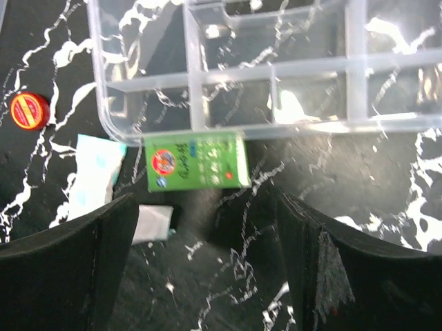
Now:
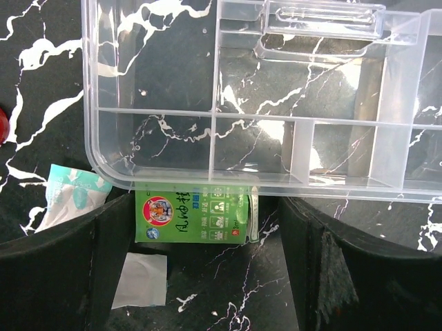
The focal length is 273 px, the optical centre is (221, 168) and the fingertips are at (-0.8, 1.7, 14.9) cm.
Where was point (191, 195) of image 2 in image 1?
[188, 145]
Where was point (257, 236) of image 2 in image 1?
[249, 182]
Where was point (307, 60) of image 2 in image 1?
[273, 21]
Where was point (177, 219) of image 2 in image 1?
[180, 168]
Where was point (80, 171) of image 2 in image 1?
[100, 140]
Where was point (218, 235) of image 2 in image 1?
[214, 179]
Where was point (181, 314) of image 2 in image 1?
[191, 262]
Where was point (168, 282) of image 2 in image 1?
[175, 229]
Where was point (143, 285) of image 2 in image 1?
[152, 226]
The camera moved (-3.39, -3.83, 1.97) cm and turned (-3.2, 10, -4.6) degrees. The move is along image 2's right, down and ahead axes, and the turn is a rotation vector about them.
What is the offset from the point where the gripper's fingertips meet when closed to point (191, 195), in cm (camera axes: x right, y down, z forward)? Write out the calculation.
In image 1: (188, 145)
Lens distortion: small
With the camera's turn undone = (188, 145) rotated by (3.2, -10, 4.6) degrees = (140, 124)
Disparity in y = 124 - 195 = -71 px
Pixels from centre = 124 - 168 = -44 px
Depth = (focal length * move down - pixels from centre * move ahead) / disparity = (273 * (-3.83) - (-44) * 1.97) / (-71) = (-1045.59 - (-86.68)) / (-71) = -958.91 / (-71) = 13.5 cm
Right of the camera = (x - centre x) * depth / focal length = (191 - 221) * 13.5 / 273 = -1.5 cm
Down from the camera = (y - centre y) * depth / focal length = (195 - 168) * 13.5 / 273 = 1.3 cm
From the fingertips = (right, down, depth) - fingertips = (-1.5, 1.3, 13.5) - (-0.8, 1.7, 14.9) = (-0.7, -0.4, -1.4) cm
If I closed now, would that point be between the fingertips? maybe
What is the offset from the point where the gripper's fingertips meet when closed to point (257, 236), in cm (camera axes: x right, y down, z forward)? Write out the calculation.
In image 1: (249, 182)
Lens distortion: small
With the camera's turn undone = (249, 182) rotated by (3.2, -10, 4.6) degrees = (201, 167)
Disparity in y = 167 - 236 = -69 px
Pixels from centre = 167 - 168 = -1 px
Depth = (focal length * move down - pixels from centre * move ahead) / disparity = (273 * (-3.83) - (-1) * 1.97) / (-69) = (-1045.59 - (-1.97)) / (-69) = -1043.62 / (-69) = 15.1 cm
Right of the camera = (x - centre x) * depth / focal length = (257 - 221) * 15.1 / 273 = 2.0 cm
Down from the camera = (y - centre y) * depth / focal length = (236 - 168) * 15.1 / 273 = 3.8 cm
From the fingertips = (right, down, depth) - fingertips = (2.0, 3.8, 15.1) - (-0.8, 1.7, 14.9) = (2.8, 2.1, 0.2) cm
If I closed now, would that point be between the fingertips? maybe
